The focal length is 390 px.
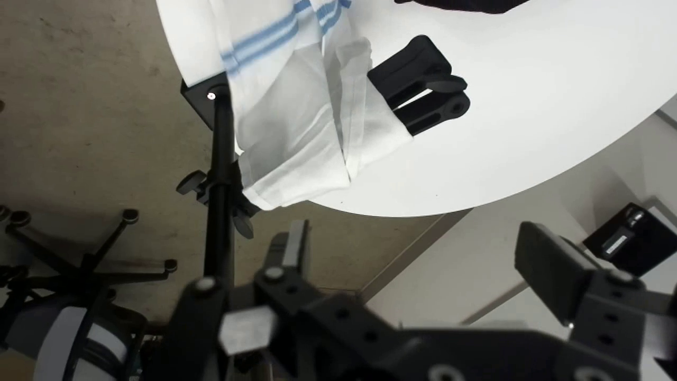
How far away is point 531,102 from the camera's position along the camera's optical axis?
71.1cm

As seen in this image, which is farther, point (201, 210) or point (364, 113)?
point (201, 210)

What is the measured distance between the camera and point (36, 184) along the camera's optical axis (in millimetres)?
1559

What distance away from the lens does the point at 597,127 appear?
0.791m

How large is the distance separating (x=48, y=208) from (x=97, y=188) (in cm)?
24.0

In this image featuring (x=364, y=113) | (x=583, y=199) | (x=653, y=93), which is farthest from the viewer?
(x=583, y=199)

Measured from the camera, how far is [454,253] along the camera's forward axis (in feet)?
5.634

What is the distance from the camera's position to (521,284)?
4.678ft

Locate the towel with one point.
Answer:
(296, 111)

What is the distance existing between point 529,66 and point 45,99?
4.836 feet

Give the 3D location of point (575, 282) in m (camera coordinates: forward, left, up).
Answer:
(0.126, -0.077, -0.030)

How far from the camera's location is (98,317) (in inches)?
60.39

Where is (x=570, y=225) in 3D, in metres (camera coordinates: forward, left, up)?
(1.304, -0.781, -0.118)

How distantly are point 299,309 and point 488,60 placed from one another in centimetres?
63.5

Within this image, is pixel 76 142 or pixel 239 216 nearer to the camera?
pixel 239 216

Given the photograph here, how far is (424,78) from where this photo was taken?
32.8 centimetres

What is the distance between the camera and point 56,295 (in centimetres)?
154.8

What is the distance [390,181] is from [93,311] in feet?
4.365
